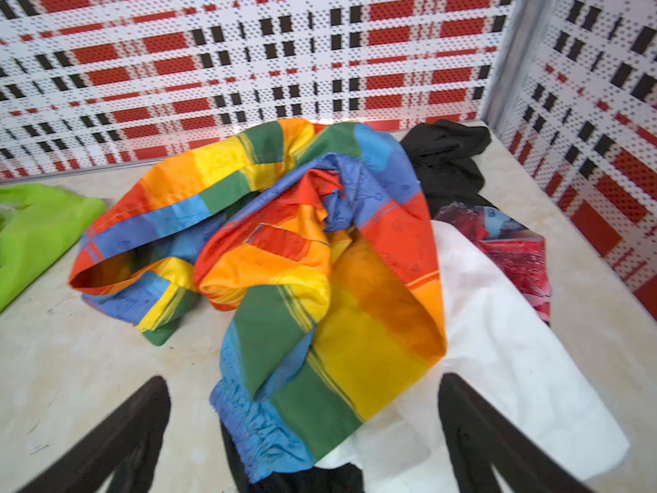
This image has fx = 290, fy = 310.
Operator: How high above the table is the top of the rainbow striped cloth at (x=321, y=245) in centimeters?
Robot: 15.2
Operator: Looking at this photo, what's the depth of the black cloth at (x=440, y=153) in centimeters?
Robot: 42.1
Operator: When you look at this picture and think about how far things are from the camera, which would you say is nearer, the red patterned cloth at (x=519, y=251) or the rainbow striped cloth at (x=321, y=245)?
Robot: rainbow striped cloth
